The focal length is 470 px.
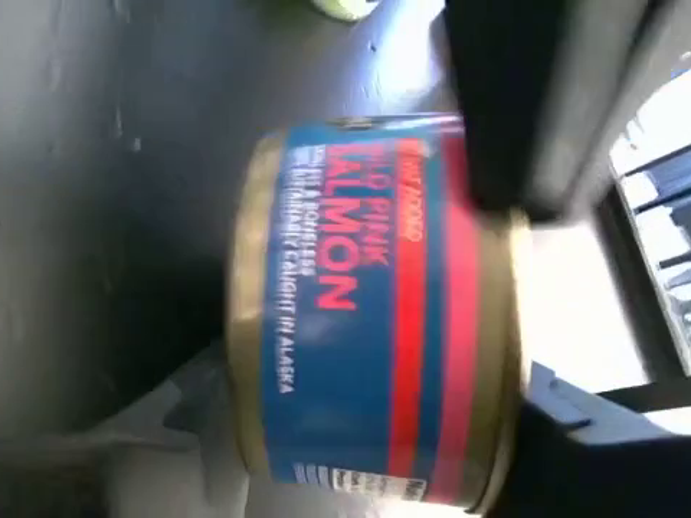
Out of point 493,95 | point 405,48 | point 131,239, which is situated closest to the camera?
point 493,95

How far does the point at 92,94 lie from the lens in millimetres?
130

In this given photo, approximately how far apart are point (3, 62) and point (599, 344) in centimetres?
33.9

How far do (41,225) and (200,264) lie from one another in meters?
0.042

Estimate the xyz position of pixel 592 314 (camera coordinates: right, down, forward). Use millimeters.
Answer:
(164, 37, 324)

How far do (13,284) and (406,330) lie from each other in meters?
0.088

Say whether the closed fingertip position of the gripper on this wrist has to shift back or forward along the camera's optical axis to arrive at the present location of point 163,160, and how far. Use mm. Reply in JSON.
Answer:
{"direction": "forward", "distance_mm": 28}

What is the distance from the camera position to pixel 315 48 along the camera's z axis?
0.220m

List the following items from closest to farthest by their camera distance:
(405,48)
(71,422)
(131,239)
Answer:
(71,422) < (131,239) < (405,48)

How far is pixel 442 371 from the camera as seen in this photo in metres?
0.069

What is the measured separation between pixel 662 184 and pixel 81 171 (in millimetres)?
3103

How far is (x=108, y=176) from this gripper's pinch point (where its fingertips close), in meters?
0.081

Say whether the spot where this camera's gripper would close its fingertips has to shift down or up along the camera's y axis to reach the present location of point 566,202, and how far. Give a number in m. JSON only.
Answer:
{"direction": "up", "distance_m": 0.027}

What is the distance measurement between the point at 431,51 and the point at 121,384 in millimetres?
289

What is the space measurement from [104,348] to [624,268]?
16.26 inches

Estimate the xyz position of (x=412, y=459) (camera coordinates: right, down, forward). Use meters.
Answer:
(0.010, 0.031, 0.073)

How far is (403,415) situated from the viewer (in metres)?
0.070

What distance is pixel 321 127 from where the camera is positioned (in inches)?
3.51

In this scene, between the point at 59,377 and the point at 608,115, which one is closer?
the point at 608,115

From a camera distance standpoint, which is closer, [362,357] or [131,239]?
[362,357]

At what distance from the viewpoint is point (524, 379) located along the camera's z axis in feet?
0.227

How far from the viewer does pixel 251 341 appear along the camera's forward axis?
7.1cm

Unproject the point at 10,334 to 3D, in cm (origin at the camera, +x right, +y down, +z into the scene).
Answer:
(-7.2, 1.6, 9.4)

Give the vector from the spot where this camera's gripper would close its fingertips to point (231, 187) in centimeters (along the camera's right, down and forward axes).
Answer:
(-4.0, -4.3, 4.2)

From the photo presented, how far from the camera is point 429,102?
0.282 meters

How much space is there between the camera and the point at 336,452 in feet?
0.242
